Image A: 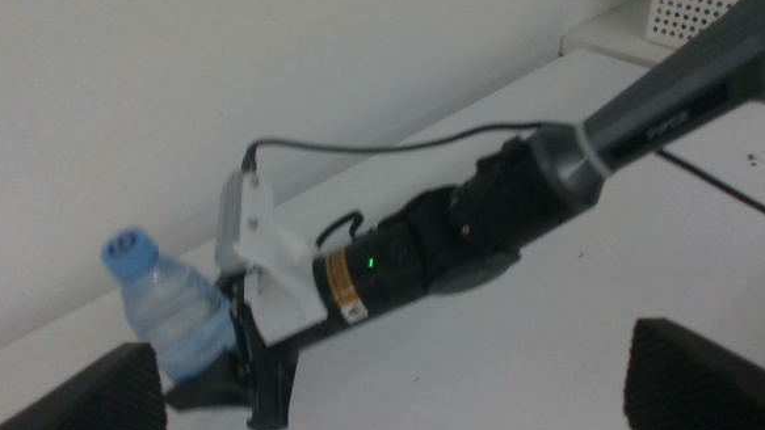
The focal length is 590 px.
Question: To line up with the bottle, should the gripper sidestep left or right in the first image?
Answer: Left.

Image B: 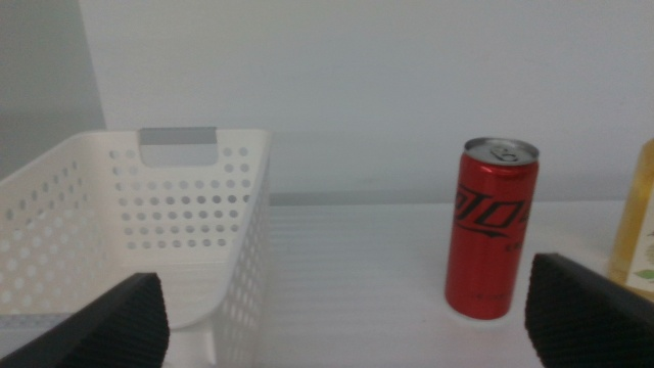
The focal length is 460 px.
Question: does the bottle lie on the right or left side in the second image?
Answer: Right.

